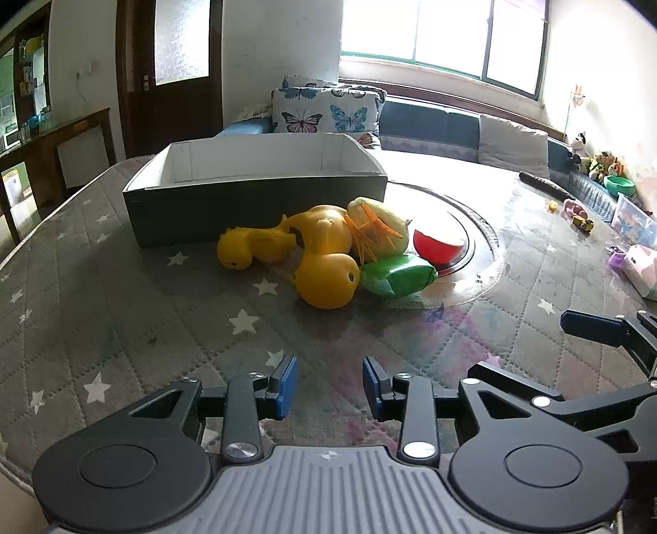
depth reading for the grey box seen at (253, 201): 283 millimetres
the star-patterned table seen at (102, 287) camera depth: 241 millimetres
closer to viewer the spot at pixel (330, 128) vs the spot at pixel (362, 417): the spot at pixel (362, 417)
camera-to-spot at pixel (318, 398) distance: 182 millimetres
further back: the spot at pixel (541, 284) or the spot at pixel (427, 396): the spot at pixel (541, 284)
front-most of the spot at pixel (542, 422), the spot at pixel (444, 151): the spot at pixel (542, 422)
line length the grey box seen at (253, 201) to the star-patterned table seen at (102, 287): 178 millimetres
